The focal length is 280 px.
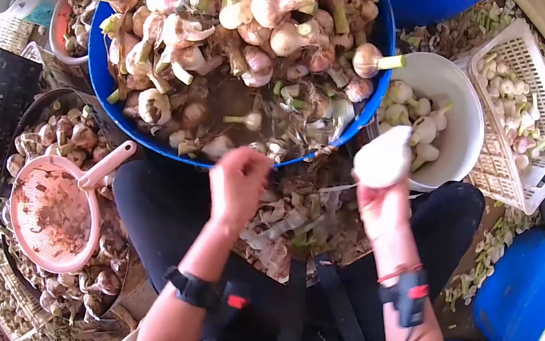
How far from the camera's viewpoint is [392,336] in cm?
29.6

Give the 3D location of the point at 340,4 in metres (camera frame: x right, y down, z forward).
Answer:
(0.114, -0.282, 0.408)

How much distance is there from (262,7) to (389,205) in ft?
1.079

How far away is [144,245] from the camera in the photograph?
39.9 cm

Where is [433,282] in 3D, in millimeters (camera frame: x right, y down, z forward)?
(281, 199, 405)

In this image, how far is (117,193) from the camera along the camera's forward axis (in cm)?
42.0

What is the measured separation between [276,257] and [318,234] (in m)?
0.105

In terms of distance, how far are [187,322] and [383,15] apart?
588 millimetres

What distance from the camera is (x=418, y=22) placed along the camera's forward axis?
74.0cm

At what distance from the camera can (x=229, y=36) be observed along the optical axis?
1.335 feet

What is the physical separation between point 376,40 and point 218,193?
40.7cm

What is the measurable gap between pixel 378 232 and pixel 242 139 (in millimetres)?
299

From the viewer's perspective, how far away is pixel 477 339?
962 millimetres

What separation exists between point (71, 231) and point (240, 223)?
42.4 centimetres

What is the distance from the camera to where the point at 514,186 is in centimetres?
61.8

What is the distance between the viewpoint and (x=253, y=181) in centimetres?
36.6

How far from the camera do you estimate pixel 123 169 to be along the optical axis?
42.9 centimetres

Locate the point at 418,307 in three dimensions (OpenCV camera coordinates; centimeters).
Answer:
(17.1, 16.4, 27.0)
